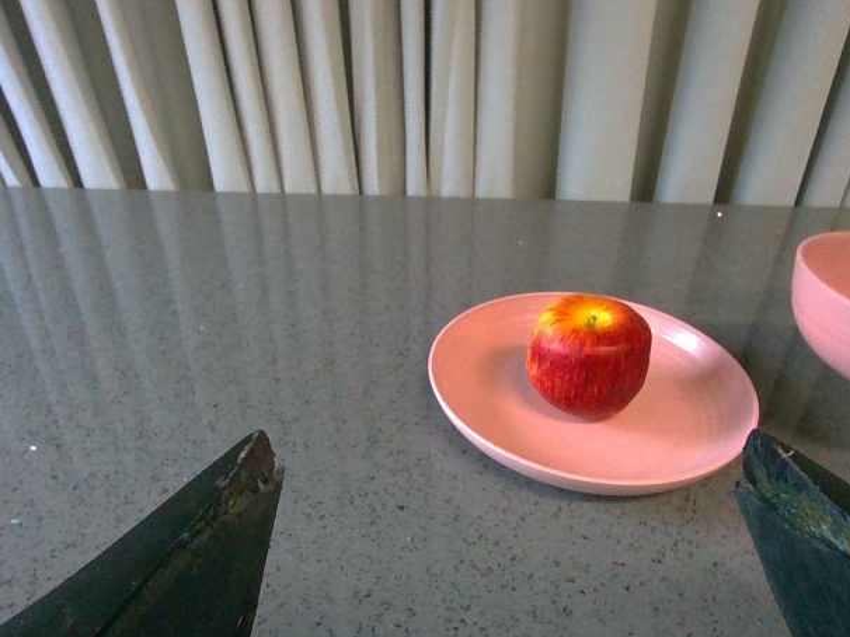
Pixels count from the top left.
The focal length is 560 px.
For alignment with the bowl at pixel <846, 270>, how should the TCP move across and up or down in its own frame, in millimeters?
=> 256 to the right and 86 down
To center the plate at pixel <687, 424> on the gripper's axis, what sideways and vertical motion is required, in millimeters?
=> 133 to the right and 148 down
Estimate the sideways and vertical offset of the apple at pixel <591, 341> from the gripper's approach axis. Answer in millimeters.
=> 69 to the right and 91 down
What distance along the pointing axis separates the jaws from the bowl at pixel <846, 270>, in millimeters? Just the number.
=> 259
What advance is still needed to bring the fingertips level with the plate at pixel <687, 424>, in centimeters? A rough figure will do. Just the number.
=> 18
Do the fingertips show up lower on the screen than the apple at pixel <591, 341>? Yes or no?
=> Yes.
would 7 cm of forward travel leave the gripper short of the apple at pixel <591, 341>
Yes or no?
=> Yes.
